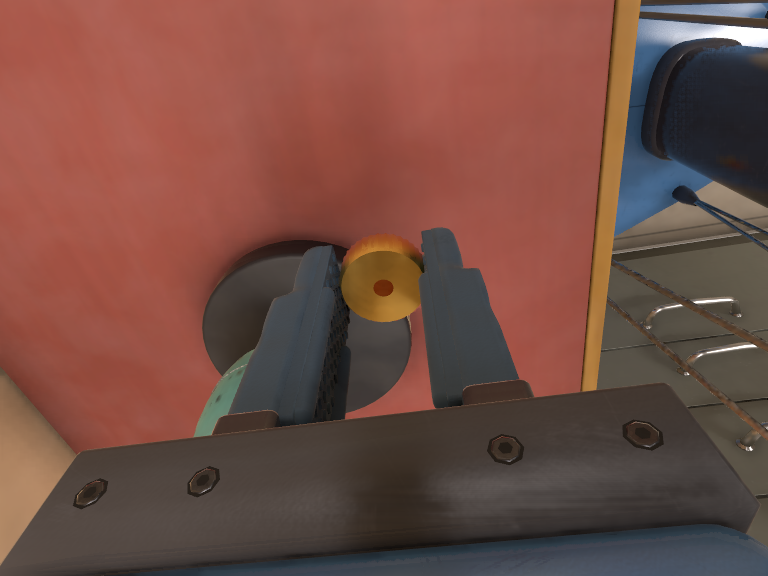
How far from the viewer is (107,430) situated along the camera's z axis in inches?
14.22

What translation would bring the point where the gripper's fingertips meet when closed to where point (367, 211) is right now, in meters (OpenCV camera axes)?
(-0.010, -0.040, 0.103)

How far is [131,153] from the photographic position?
9.41 inches

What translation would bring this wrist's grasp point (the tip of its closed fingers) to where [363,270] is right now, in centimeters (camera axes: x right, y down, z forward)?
(-0.7, 0.0, -1.2)

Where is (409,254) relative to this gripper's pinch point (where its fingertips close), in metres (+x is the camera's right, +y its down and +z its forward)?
(0.008, -0.005, -0.014)

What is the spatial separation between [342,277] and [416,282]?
2.4cm

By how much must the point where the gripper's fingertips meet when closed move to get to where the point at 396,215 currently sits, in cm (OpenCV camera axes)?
(0.8, -3.7, 10.5)

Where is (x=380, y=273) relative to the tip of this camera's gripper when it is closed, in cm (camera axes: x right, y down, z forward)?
(-0.1, 0.1, -1.2)

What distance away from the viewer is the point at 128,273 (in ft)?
0.919

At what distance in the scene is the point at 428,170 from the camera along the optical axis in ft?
0.799

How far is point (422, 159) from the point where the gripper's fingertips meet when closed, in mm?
111

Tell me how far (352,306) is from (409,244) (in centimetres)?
2.9

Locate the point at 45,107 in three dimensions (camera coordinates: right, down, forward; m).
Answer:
(-0.176, -0.094, 0.227)

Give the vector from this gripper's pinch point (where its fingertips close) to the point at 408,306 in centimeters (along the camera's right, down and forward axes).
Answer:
(0.9, 1.2, -0.5)

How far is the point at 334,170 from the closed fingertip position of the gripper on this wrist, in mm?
112

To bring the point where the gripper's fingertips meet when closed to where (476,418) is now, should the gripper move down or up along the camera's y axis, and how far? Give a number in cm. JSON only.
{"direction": "down", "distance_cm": 2.5}

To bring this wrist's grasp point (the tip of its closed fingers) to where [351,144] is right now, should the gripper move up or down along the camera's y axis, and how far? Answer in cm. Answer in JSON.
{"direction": "up", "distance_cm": 7.2}

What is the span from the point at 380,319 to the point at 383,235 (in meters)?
0.029

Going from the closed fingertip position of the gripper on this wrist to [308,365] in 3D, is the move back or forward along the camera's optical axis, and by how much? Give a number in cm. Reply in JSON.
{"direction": "back", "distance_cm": 5.6}

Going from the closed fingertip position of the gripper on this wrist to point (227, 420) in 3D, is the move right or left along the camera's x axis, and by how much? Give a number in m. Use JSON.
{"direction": "left", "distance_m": 0.030}
